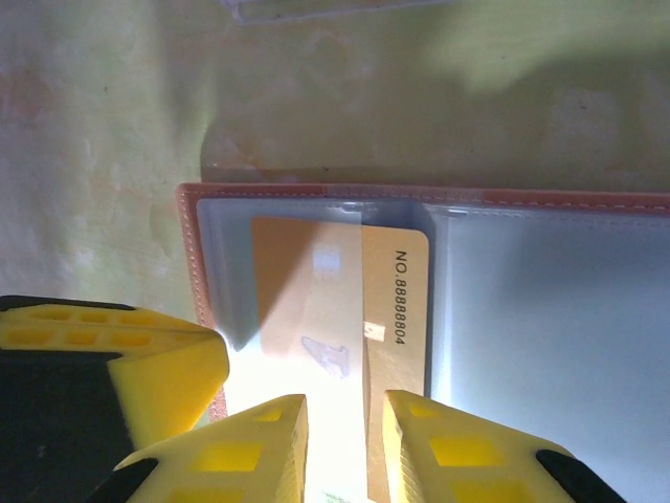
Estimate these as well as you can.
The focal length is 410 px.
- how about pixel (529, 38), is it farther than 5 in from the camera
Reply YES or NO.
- NO.
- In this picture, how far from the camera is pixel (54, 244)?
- Approx. 8.1 in.
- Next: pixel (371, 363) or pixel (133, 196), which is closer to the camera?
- Pixel (371, 363).
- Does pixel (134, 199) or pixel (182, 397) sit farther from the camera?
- Pixel (134, 199).
